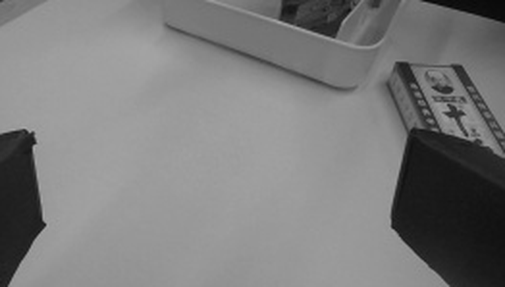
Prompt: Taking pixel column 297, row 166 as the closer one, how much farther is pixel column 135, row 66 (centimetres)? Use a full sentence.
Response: With pixel column 297, row 166 set to zero depth, pixel column 135, row 66 sits at 6.3 centimeters.

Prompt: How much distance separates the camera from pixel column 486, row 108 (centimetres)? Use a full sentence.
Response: Relative to the camera, pixel column 486, row 108 sits at a depth of 36.4 centimeters.

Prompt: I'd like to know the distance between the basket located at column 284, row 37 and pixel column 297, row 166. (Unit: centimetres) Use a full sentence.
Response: Taking depth into account, the basket located at column 284, row 37 and pixel column 297, row 166 are 12.2 centimeters apart.

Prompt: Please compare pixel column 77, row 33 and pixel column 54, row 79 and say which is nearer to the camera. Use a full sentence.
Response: Between pixel column 77, row 33 and pixel column 54, row 79, the one closer to the camera is pixel column 54, row 79.

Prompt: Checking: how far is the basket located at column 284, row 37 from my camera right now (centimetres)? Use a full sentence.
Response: The camera sees the basket located at column 284, row 37 at a depth of 37.9 centimeters.

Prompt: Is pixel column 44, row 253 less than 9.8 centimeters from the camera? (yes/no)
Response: no

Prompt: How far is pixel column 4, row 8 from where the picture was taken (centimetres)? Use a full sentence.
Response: Pixel column 4, row 8 appears at a camera distance of 46.3 centimeters.

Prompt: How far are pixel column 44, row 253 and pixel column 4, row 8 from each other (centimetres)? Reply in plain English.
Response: Straight-line distance, pixel column 44, row 253 to pixel column 4, row 8: 35.7 centimeters.

